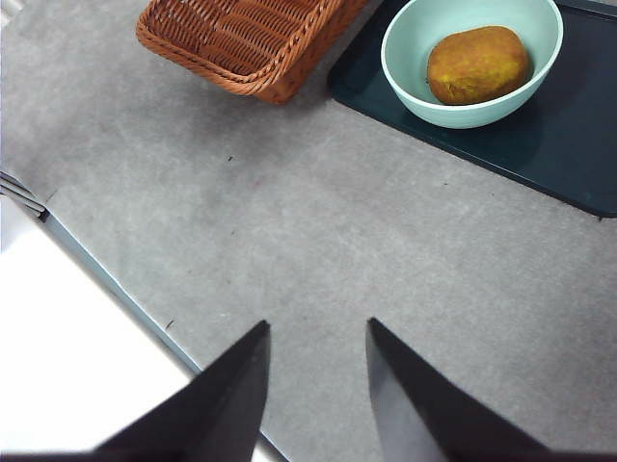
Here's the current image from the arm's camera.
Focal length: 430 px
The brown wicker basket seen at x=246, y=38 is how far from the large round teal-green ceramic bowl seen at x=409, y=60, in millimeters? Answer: I get 187 millimeters.
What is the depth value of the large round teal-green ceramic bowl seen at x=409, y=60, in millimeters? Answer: 352 millimeters.
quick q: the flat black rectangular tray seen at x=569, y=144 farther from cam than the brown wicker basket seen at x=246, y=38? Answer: no
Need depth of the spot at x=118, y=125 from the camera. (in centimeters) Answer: It's 47.6 centimeters away.
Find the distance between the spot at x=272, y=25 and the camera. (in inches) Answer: About 17.5 inches.
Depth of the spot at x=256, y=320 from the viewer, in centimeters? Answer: The depth is 33.9 centimeters.
